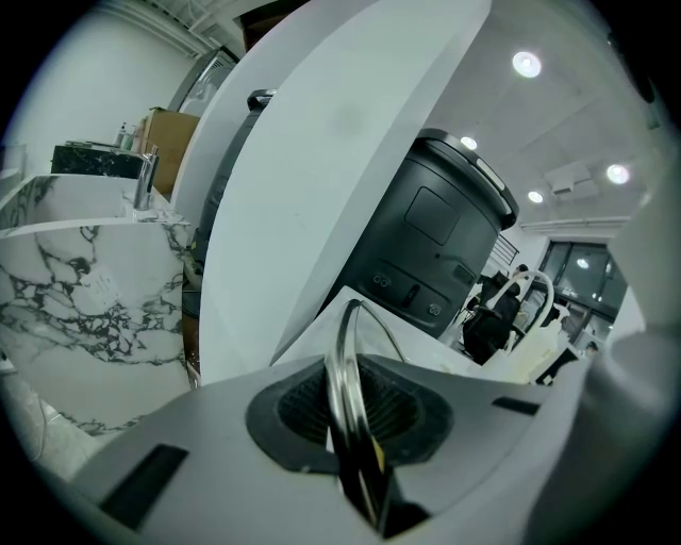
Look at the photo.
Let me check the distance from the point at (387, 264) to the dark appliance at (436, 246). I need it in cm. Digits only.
16.2
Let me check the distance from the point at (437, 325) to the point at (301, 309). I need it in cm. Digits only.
51.0
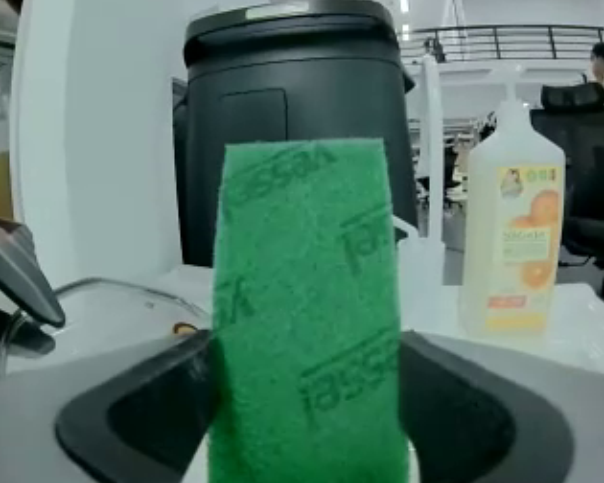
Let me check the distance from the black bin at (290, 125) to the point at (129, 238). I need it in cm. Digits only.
37.6
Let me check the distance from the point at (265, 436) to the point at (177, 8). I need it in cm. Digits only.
75.7
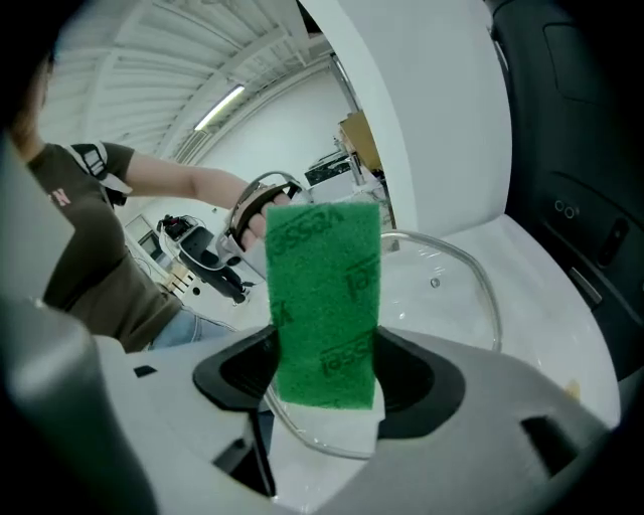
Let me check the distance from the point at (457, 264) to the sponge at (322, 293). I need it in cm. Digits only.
26.7
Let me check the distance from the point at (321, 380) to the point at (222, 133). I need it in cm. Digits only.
438.9
